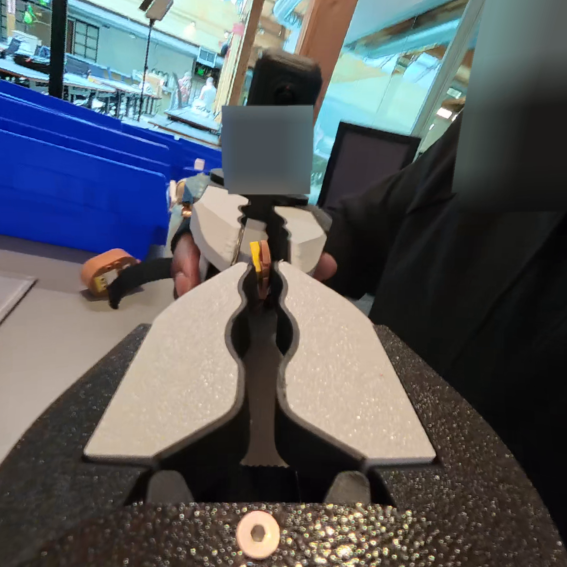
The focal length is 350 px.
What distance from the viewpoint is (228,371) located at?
7.9 cm

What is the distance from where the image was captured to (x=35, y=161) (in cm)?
30.6

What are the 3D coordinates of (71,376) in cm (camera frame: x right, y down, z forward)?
(-13.6, 6.0, 21.2)

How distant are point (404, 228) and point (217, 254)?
26.0 cm

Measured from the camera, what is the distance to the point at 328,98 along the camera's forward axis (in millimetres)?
4768

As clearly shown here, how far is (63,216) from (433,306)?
35.6 cm

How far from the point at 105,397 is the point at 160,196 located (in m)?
0.31

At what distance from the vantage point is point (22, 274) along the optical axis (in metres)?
0.29

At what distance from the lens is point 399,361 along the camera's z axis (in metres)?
0.09

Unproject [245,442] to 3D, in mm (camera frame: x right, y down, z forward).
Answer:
(-9, 36, 76)

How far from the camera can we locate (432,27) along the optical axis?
3912 mm

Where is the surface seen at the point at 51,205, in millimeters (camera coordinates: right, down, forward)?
(-228, -75, 330)

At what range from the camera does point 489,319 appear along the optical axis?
0.825 ft

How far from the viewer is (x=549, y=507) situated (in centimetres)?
19.9

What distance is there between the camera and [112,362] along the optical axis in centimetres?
7.9
